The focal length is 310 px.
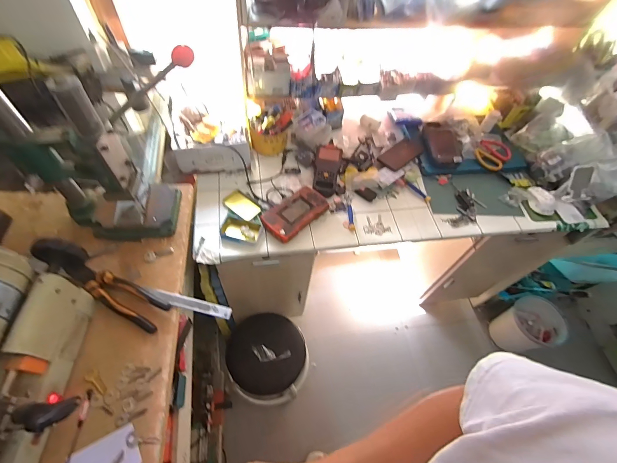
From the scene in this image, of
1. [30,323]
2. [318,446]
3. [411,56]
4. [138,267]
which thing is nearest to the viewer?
[30,323]

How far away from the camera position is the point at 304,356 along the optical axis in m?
1.14

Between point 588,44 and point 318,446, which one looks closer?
point 588,44

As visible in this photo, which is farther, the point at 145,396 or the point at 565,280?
the point at 565,280

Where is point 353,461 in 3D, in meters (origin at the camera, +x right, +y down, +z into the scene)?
(0.047, 0.244, 0.322)

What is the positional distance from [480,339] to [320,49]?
1.38 m

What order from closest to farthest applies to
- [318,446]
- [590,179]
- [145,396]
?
1. [145,396]
2. [590,179]
3. [318,446]

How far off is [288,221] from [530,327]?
4.042ft

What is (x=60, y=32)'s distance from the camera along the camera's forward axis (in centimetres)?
75.4

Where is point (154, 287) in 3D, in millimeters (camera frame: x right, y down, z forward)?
(-273, 99, 534)

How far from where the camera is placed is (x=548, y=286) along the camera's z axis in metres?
1.38

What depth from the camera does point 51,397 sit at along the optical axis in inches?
15.98

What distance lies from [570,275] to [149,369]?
1.72 meters

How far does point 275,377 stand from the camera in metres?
1.06

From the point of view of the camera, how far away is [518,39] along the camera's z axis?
1.04 metres

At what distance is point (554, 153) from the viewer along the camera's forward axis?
0.93 meters

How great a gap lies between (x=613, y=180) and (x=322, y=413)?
3.963 feet

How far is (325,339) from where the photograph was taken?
1390 mm

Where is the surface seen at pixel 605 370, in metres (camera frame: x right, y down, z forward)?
(1.305, 0.615, 1.392)

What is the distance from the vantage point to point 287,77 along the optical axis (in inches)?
35.50

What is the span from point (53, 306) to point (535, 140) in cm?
129.6

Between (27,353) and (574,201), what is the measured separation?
4.188 ft
